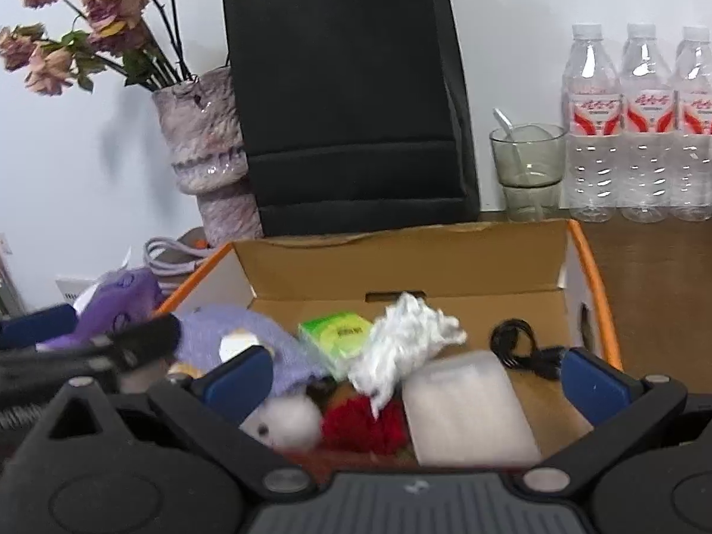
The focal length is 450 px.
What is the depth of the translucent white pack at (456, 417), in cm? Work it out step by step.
True size ≈ 6.4 cm
Endpoints: (409, 428), (520, 403)
Size in pixels = √((520 - 409)² + (428 - 403)²) = 114 px
Distance = focal length × true size / size in pixels = 450 × 6.4 / 114 = 25.3 cm
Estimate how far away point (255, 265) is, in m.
0.435
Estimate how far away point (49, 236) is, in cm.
93.3
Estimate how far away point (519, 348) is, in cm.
33.4
